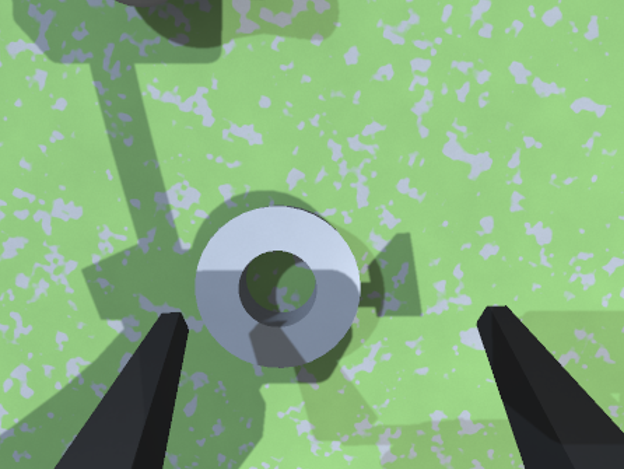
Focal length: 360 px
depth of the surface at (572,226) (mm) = 163
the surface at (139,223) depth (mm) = 160
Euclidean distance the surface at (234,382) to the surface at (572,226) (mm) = 172
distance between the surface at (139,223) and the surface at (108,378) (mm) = 77
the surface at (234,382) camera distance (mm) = 169
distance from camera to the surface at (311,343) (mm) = 148
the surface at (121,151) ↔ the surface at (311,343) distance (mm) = 117
